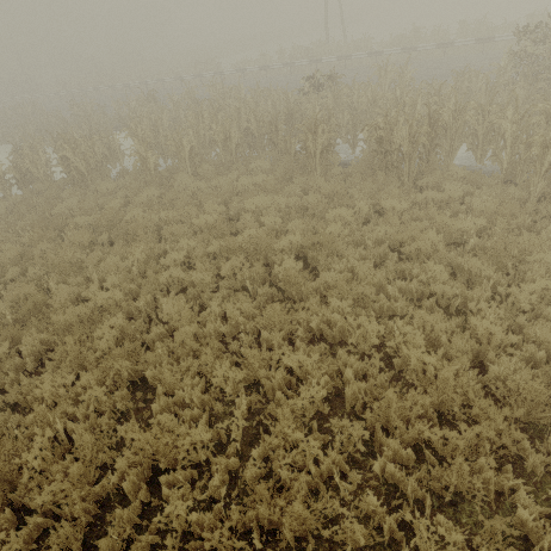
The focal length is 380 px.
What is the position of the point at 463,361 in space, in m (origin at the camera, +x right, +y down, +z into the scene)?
(2.47, 1.14, 5.23)

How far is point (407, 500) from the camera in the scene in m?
4.23

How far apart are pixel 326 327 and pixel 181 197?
21.8ft

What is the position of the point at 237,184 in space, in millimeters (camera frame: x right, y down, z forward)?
(-1103, -2628, 10918)

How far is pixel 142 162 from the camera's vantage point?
12288mm

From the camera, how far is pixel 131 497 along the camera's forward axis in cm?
439

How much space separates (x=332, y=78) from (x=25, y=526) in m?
16.8

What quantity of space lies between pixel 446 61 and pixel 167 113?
1562 centimetres

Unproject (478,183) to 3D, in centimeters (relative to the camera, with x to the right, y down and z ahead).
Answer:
(493, -226, 967)

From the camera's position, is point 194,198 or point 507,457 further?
point 194,198

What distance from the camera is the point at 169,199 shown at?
11.5 m

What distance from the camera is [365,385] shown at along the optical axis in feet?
16.8

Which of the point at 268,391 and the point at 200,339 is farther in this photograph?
the point at 200,339

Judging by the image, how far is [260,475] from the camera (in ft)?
15.0

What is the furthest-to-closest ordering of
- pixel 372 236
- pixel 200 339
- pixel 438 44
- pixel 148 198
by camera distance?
pixel 438 44, pixel 148 198, pixel 372 236, pixel 200 339

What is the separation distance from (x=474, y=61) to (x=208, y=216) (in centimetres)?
1899

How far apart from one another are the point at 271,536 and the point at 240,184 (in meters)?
8.73

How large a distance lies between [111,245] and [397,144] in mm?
8097

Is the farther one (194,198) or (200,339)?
(194,198)

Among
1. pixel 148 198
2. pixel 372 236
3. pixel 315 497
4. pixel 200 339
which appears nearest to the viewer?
pixel 315 497

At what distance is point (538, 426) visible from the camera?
15.6 feet

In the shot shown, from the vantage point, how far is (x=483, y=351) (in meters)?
5.47
